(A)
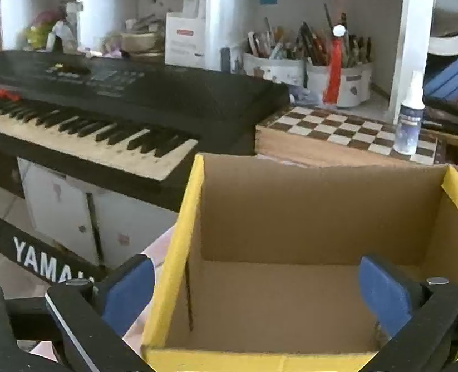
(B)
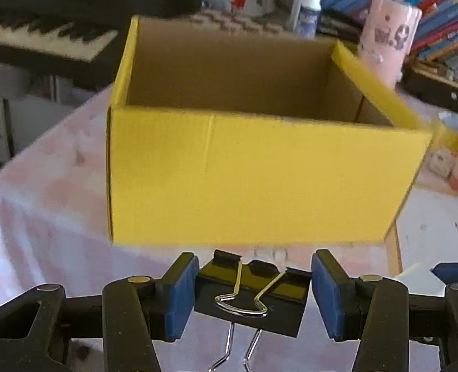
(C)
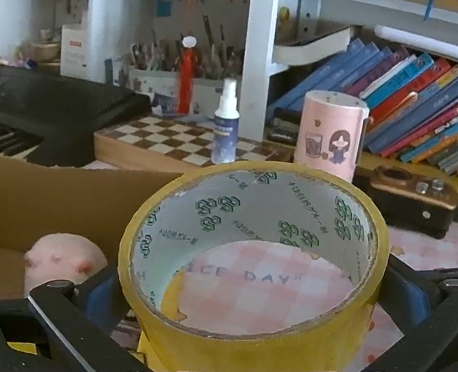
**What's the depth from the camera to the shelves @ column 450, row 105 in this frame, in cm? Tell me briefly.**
Roughly 60.2 cm.

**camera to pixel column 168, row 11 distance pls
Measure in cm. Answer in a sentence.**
That's 98.3 cm.

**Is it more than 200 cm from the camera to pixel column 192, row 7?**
No.

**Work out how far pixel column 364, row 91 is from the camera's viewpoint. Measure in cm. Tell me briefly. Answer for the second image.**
38.8 cm or so.

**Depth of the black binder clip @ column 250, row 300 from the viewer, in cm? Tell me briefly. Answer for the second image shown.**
13.0 cm from the camera.

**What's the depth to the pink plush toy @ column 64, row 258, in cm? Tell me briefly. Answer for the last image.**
29.3 cm, roughly.

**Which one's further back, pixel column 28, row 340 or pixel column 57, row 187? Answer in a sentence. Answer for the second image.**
It would be pixel column 57, row 187.

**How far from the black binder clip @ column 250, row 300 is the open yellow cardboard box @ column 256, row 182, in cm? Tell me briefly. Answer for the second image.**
Just about 16.6 cm.

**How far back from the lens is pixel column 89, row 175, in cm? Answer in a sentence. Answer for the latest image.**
I'd say 37.5 cm.

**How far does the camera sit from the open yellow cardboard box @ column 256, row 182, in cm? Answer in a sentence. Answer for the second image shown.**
The open yellow cardboard box @ column 256, row 182 sits about 29.1 cm away.

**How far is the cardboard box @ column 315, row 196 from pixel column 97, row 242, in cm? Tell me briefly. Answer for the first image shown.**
Roughly 103.8 cm.

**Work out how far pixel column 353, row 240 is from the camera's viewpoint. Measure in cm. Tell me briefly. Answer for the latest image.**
Somewhere near 13.7 cm.

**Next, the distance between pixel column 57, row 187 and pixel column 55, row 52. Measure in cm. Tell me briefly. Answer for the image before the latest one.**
32.2 cm or so.

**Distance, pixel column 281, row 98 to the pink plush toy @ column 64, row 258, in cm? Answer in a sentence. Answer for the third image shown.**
I get 51.2 cm.

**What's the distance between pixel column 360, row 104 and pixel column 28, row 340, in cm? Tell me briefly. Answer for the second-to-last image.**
Just about 38.4 cm.

